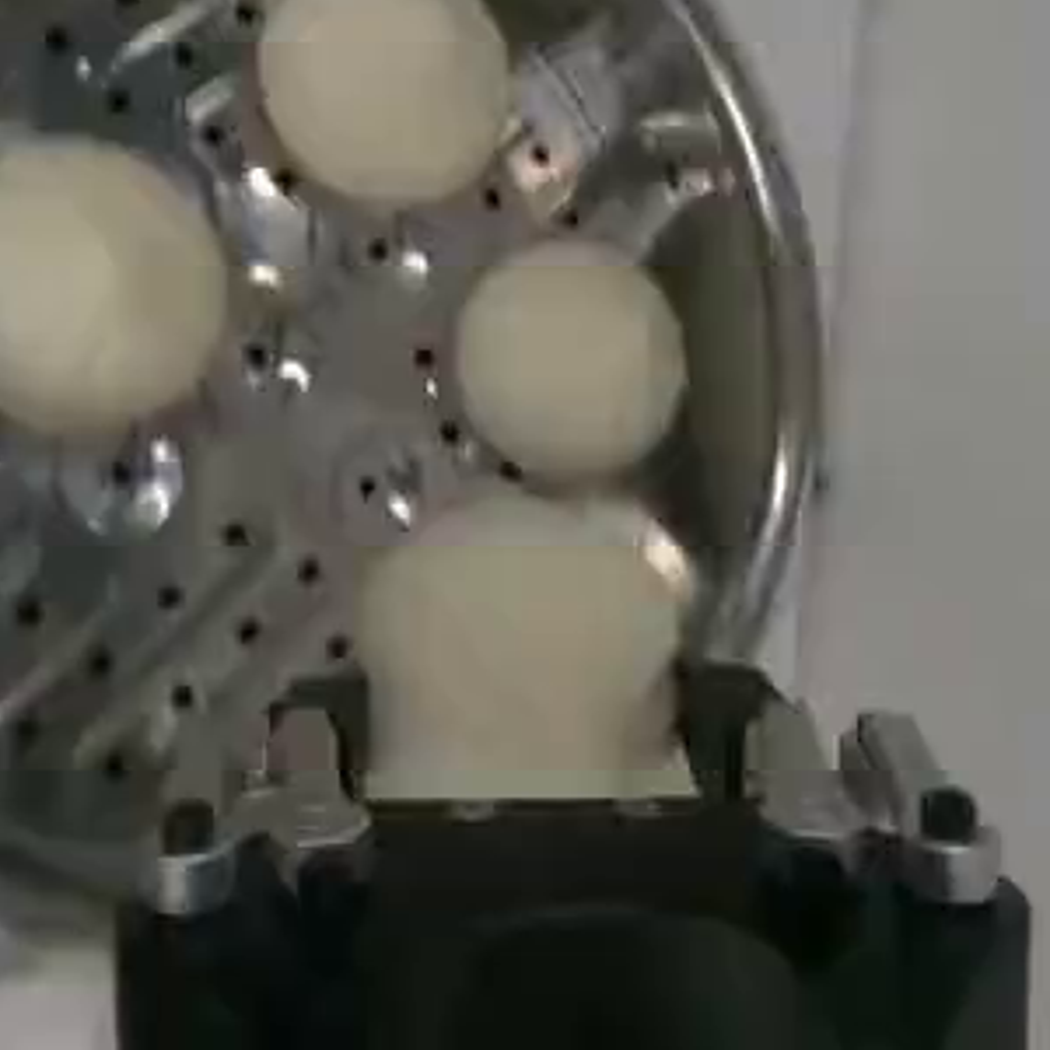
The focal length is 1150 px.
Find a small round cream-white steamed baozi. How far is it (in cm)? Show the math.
Position in the image: (71, 260)
Endpoints: (75, 138), (75, 435)
Size in the image = 435 - 138 = 297 px
Real size ≈ 7.3 cm
Distance = focal length · real size / size in the image = 1150 · 7.3 / 297 = 28.3 cm
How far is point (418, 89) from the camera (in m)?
0.315
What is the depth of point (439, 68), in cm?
31.6
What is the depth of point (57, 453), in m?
0.304
